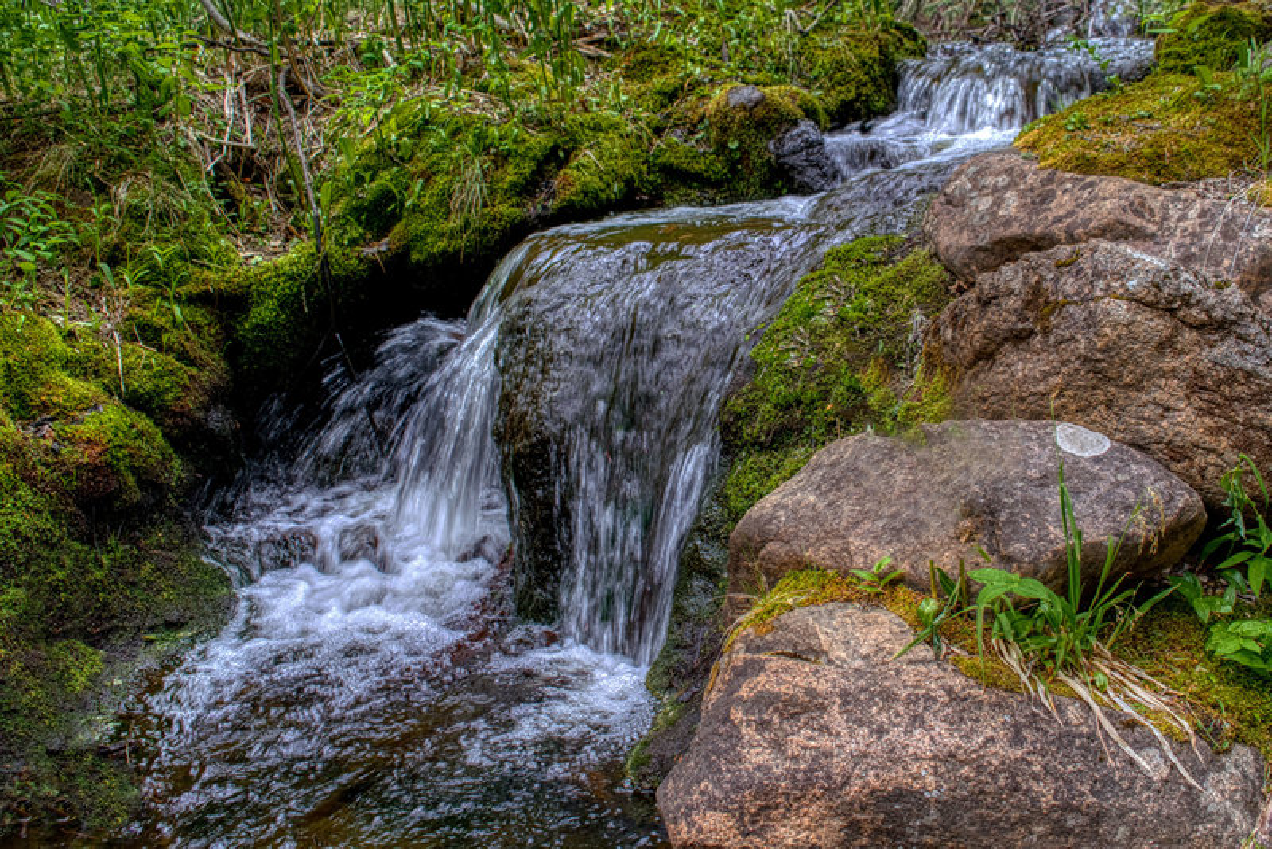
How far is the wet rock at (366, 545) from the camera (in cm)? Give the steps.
Endpoints: (339, 555), (387, 555)
True span ≈ 29.7 cm
Span in the image = 387 - 339 = 48 px
Focal length ≈ 770 px
Distance from the camera = focal length · true span / span in the image = 770 · 29.7 / 48 = 476.4 cm
